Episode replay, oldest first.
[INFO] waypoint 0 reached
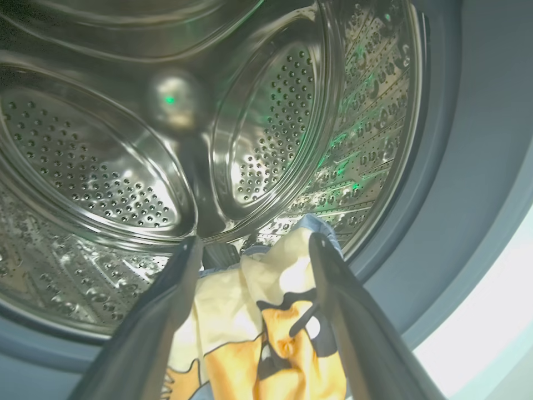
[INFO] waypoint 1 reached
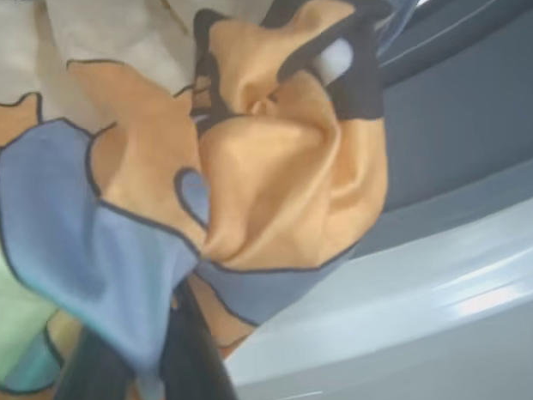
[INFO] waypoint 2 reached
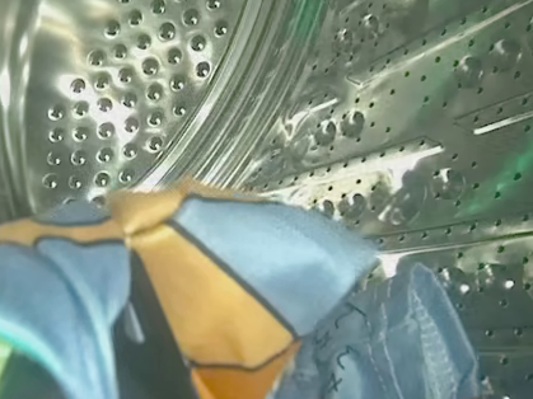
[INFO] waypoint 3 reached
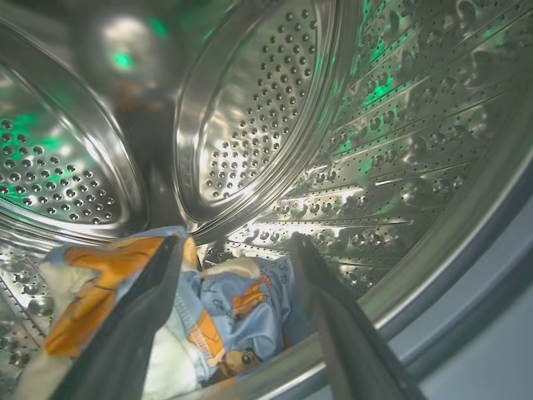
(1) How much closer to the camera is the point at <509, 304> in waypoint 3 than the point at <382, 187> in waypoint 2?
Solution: 7.5 inches
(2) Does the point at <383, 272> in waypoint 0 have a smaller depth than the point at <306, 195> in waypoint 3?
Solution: yes
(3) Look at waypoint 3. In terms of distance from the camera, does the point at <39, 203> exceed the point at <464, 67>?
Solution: yes
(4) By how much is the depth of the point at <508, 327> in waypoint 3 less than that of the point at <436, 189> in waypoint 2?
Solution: 6.9 inches
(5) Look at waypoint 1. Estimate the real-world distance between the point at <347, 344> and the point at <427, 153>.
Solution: about 3.9 inches
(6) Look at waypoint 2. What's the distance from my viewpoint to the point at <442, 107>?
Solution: about 11.4 inches
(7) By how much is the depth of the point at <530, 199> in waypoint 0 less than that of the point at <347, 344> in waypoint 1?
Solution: 3.4 inches
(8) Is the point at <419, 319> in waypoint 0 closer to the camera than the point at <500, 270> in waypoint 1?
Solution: yes
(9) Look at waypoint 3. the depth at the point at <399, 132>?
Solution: about 11.1 inches
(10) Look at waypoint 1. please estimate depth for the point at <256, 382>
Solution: about 7.9 inches
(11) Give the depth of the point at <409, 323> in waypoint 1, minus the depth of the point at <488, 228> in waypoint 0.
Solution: 2.9 inches
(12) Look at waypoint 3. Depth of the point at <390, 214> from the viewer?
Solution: about 11.1 inches
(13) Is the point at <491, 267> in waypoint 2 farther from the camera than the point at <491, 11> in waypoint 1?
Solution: yes
